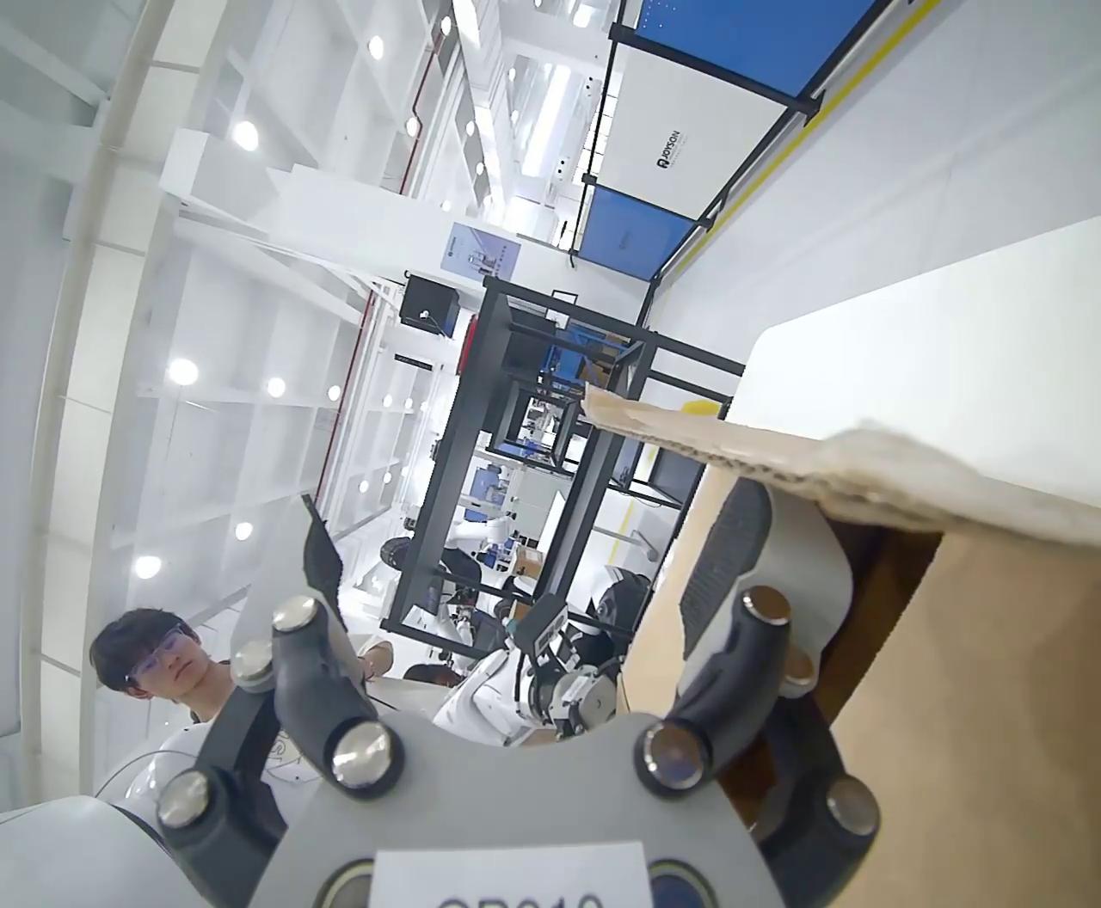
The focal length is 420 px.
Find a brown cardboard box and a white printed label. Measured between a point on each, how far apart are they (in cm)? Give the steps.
Brown cardboard box: pixel (968, 727), depth ≈ 11.6 cm
White printed label: pixel (579, 874), depth ≈ 4.5 cm
Offset in the image plane ≈ 13.0 cm
Depth offset = 11.6 − 4.5 = 7.1 cm
Total distance = √(offset in the image plane² + depth offset²) = √(13.0² + 7.1²) = 14.8 cm
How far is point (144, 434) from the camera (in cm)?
334.0
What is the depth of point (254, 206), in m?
3.30
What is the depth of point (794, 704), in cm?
7.7
